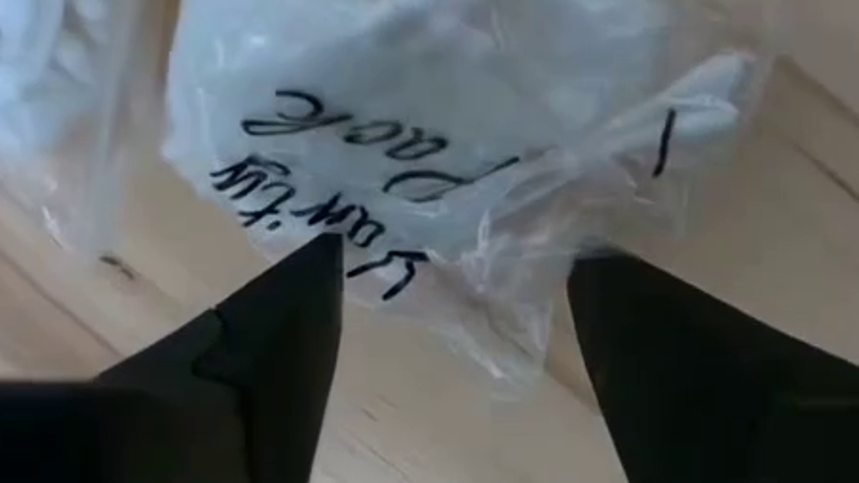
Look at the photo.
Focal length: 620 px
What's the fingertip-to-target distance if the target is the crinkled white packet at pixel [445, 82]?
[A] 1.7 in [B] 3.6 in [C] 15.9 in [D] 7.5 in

[A] 1.7 in

